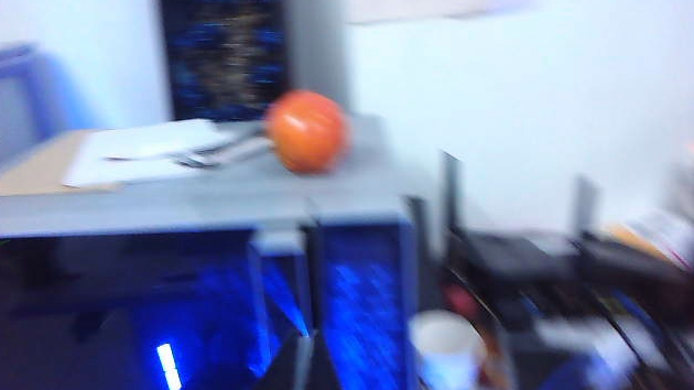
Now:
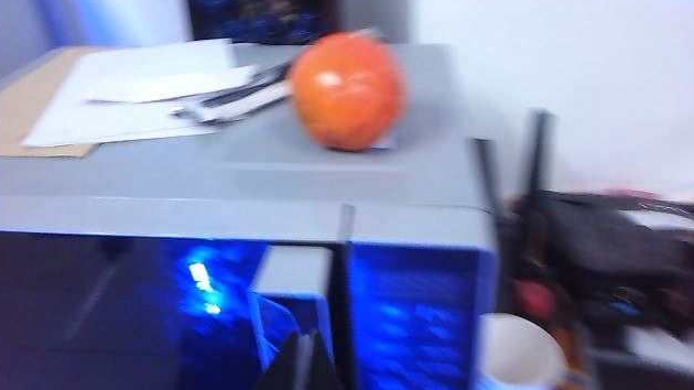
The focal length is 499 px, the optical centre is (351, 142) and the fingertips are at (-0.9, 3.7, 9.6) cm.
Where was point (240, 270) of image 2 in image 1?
[236, 252]
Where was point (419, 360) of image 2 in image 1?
[367, 310]
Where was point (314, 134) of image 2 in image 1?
[286, 166]
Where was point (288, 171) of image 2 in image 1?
[269, 188]
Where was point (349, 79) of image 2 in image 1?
[308, 122]
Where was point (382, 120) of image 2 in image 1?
[334, 148]
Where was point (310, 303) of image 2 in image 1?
[294, 258]
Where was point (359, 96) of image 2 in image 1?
[316, 132]
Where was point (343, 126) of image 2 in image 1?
[306, 152]
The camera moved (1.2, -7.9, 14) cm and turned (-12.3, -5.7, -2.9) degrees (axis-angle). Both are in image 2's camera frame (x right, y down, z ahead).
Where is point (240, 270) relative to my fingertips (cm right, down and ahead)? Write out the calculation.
Match in image 1: (236, 252)
Lens distortion: small
With the camera's turn undone = (236, 252) rotated by (12.3, 5.7, 2.9) degrees = (287, 138)
Parallax in y = 138 - 270 = -132 px
Pixels from centre = 138 - 142 = -4 px
Depth = (focal length · move down - pixels from centre · move ahead) / parallax = (499 · (-7.9) - (-4) · 14) / (-132) = (-3942.1 - (-56)) / (-132) = -3886.1 / (-132) = 29.4 cm
Right of the camera = (x - centre x) · depth / focal length = (240 - 351) · 29.4 / 499 = -6.5 cm
Down from the camera = (y - centre y) · depth / focal length = (270 - 142) · 29.4 / 499 = 7.5 cm
From the fingertips = (right, down, depth) - fingertips = (-6.5, 7.5, 29.4) - (-0.9, 3.7, 9.6) = (-5.6, 3.8, 19.8) cm
Between the fingers? no
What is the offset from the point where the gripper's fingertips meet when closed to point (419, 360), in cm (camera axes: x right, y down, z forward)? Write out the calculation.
Match in image 1: (367, 310)
Lens distortion: small
With the camera's turn undone = (367, 310) rotated by (12.3, 5.7, 2.9) degrees = (410, 200)
Parallax in y = 200 - 360 = -160 px
Pixels from centre = 200 - 142 = 58 px
Depth = (focal length · move down - pixels from centre · move ahead) / parallax = (499 · (-7.9) - 58 · 14) / (-160) = (-3942.1 - 812) / (-160) = -4754.1 / (-160) = 29.7 cm
Right of the camera = (x - centre x) · depth / focal length = (419 - 351) · 29.7 / 499 = 4.0 cm
Down from the camera = (y - centre y) · depth / focal length = (360 - 142) · 29.7 / 499 = 13.0 cm
From the fingertips = (right, down, depth) - fingertips = (4.0, 13.0, 29.7) - (-0.9, 3.7, 9.6) = (4.9, 9.3, 20.1) cm
Between the fingers? no
